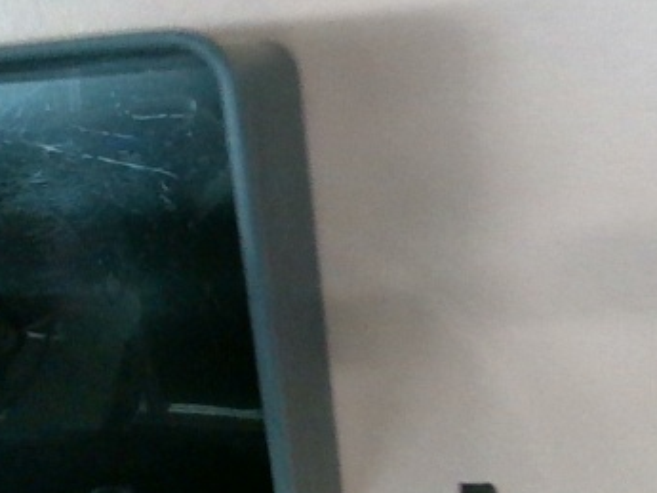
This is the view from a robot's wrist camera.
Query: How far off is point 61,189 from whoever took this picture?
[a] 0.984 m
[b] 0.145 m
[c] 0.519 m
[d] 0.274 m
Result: d
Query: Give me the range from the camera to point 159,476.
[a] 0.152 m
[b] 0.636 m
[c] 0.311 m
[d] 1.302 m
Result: c
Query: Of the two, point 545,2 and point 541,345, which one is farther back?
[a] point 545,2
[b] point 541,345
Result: b
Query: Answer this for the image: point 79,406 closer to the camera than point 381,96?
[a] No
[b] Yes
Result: a
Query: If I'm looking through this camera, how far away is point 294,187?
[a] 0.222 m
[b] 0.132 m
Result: a
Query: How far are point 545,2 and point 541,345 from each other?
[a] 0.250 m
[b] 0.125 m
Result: b
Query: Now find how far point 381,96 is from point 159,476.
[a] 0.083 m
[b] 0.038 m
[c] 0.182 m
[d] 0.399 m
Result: c
